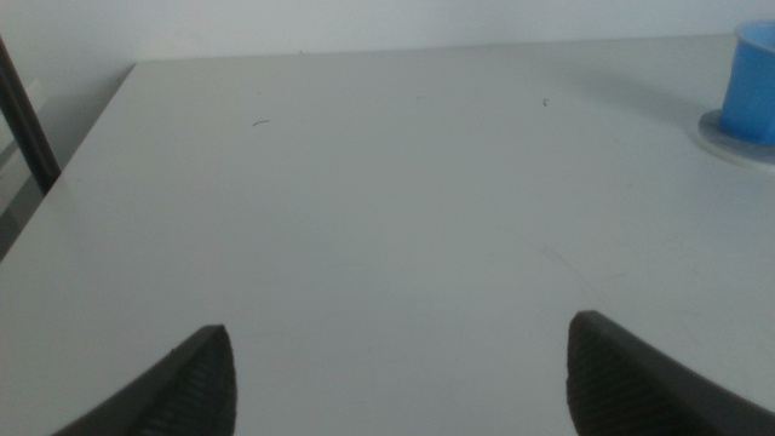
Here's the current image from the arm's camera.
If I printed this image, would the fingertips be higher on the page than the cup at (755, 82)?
No.
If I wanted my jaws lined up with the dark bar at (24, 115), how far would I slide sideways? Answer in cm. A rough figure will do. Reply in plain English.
Seen from the wrist camera, the dark bar at (24, 115) is offset from the fingertips by 28 cm to the left.
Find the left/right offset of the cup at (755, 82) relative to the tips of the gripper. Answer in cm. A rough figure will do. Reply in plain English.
Measured left/right from the fingertips, the cup at (755, 82) sits 27 cm to the right.
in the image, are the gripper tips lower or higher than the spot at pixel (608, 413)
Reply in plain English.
In the image, the gripper tips appear higher than the spot at pixel (608, 413).
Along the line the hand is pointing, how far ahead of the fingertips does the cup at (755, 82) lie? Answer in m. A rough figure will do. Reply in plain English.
Along the tool axis, the cup at (755, 82) sits beyond the tool tip by 0.32 m.
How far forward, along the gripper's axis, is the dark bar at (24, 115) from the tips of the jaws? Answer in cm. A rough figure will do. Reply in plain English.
The forward offset of the dark bar at (24, 115) from the gripper's fingertips along the gripper's axis is 32 cm.
